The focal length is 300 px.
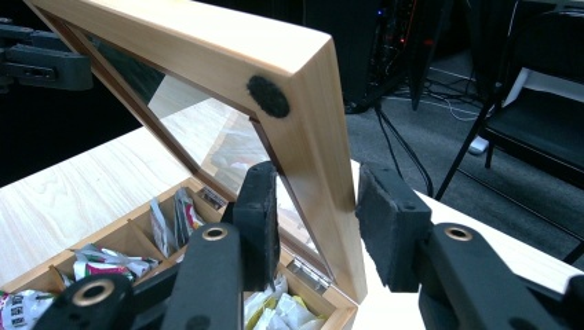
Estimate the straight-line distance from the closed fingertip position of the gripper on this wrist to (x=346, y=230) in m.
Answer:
0.024

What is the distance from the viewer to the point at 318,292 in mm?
244

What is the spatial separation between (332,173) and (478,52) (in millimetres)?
2141

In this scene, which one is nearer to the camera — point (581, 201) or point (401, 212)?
point (401, 212)

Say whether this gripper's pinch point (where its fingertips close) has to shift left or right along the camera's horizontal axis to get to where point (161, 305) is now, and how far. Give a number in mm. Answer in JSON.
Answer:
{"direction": "left", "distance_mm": 36}

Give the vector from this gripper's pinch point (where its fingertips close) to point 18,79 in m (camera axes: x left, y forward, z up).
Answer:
(0.185, 0.080, 0.062)

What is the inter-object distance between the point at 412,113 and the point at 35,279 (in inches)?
73.86

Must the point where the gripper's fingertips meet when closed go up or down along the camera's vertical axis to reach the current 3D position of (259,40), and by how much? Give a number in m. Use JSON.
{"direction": "up", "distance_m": 0.034}

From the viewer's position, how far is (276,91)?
65 mm

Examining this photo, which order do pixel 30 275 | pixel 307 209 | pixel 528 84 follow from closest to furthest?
pixel 307 209 < pixel 30 275 < pixel 528 84

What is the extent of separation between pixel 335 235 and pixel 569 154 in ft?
3.454

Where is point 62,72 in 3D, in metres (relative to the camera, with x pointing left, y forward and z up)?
(0.148, 0.192, 0.060)

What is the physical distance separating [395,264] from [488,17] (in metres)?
2.087

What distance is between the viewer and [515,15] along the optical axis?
4.923ft

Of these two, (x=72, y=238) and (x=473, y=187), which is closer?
(x=72, y=238)

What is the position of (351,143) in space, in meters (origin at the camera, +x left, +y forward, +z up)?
(-0.317, 1.571, 0.110)

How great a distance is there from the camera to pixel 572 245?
3.630 feet

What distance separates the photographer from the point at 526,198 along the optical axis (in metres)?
1.280

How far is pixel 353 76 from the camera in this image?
166.6cm

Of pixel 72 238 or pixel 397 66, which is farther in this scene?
pixel 397 66

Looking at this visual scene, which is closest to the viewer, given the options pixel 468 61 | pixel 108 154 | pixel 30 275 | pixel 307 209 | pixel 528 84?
pixel 307 209

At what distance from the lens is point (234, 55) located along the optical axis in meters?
0.065

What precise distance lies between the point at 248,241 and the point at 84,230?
40.5 centimetres

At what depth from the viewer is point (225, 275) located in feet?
0.179

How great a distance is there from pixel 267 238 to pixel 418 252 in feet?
0.122

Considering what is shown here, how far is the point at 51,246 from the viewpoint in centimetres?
36.2

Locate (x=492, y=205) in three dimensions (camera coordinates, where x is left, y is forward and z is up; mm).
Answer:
(-845, 1250, -173)
